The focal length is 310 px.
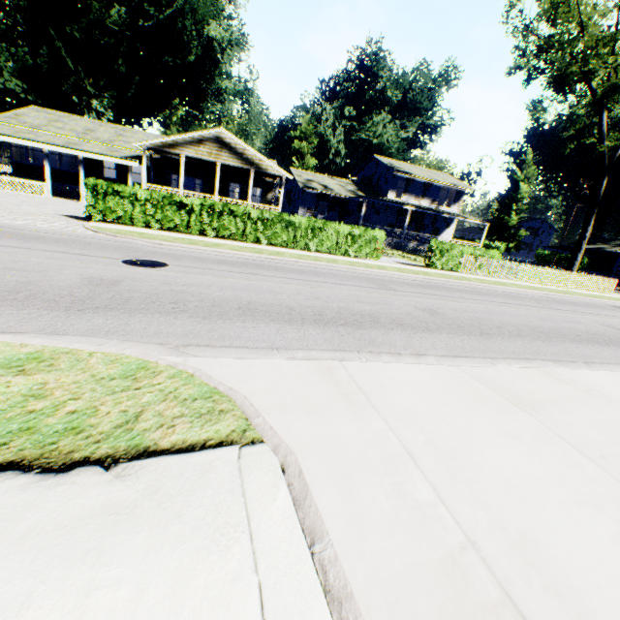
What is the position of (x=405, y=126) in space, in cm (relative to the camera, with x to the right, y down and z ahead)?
(1449, -2787, 4706)

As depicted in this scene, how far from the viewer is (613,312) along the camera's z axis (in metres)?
15.3

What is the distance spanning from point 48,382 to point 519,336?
30.0 feet

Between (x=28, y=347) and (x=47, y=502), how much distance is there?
2.31 meters

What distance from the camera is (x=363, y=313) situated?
738cm

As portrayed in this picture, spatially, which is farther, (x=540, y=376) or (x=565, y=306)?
(x=565, y=306)

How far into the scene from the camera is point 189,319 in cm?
522

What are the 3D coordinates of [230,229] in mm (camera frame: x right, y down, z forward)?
(-3966, -4014, 15383)

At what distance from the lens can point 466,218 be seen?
33156 millimetres

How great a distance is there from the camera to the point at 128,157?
72.8ft

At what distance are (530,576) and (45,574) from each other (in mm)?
2863

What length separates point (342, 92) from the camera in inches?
1922

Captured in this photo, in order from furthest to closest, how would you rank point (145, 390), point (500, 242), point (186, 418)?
point (500, 242)
point (145, 390)
point (186, 418)

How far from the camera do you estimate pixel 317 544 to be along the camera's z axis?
1.94 m

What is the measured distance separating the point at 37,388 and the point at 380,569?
3.19 m

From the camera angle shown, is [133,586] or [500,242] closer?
[133,586]

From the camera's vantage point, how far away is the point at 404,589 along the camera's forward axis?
185 centimetres

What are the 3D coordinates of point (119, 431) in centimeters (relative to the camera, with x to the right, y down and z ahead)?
(-155, 99, 252)

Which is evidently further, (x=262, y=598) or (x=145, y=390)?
(x=145, y=390)

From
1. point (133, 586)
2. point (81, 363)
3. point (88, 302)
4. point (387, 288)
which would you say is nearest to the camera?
point (133, 586)

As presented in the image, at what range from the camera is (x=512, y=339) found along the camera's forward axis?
7.44 metres

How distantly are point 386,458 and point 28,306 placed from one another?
5.46 metres

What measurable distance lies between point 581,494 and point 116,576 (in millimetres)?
3707
